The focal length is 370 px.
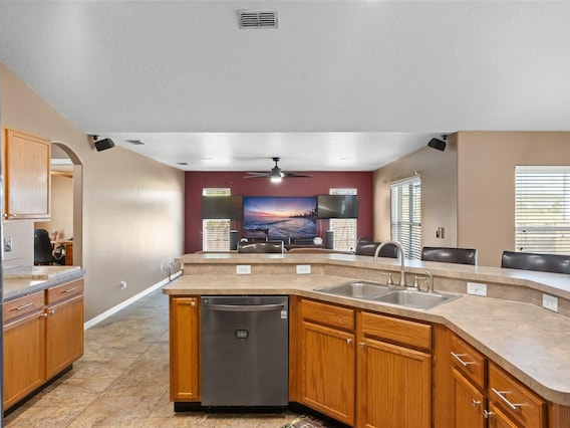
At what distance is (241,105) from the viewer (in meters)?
3.79

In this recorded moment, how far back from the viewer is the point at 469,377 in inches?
62.9

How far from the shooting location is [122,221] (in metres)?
5.75

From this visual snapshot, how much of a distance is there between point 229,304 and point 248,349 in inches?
13.3

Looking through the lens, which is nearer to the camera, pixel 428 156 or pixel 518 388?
pixel 518 388

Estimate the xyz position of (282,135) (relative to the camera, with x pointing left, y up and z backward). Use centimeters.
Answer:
(3, 100, -469)

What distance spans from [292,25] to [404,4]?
0.82 metres

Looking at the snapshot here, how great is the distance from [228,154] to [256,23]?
3.67 meters

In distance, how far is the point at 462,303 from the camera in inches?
82.5

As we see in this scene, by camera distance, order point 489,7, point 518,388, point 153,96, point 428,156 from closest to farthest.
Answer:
point 518,388 < point 489,7 < point 153,96 < point 428,156

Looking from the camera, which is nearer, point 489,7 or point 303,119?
point 489,7

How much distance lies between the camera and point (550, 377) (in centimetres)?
115

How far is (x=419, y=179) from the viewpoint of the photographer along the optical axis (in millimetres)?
5556

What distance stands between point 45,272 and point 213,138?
8.31ft

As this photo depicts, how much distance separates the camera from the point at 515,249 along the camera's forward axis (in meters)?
4.34

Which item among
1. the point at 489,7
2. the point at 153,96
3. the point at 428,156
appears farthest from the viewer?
the point at 428,156

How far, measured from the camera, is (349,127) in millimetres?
4146

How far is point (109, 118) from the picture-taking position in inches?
165

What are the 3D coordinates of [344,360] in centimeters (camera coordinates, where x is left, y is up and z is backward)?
(-37, -91, -229)

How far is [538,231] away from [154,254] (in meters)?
6.15

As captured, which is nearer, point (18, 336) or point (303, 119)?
point (18, 336)

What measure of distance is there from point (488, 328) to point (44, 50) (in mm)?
3785

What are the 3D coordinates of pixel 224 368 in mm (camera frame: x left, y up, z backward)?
(421, -1072, -2576)
